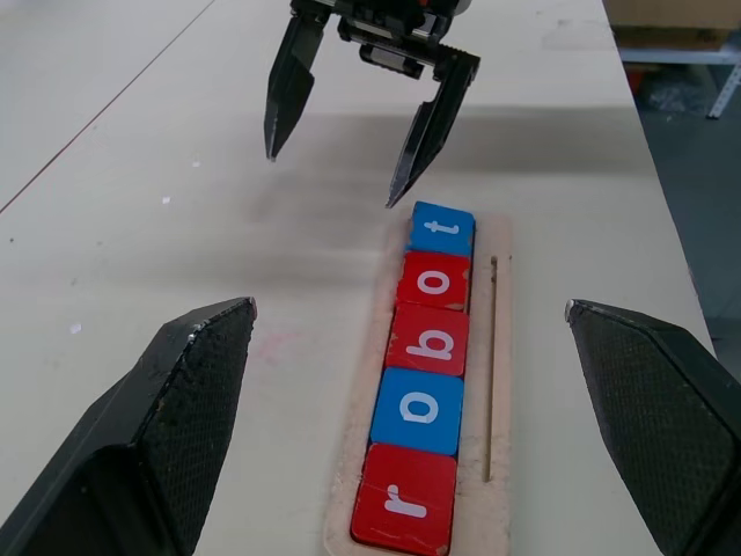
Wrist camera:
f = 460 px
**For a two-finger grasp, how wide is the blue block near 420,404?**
Around 3.0 cm, I'd say.

